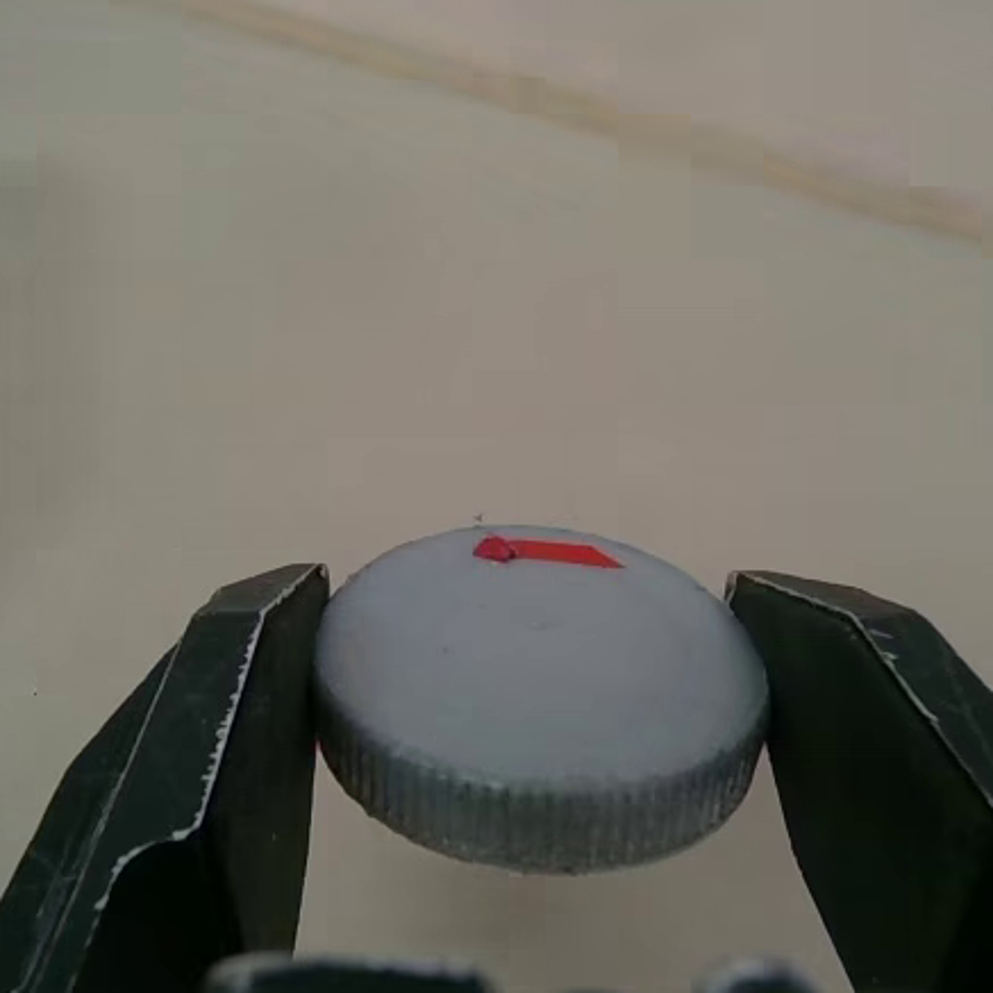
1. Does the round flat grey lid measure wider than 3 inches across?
No.
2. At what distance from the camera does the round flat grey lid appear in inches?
~3.2 inches.
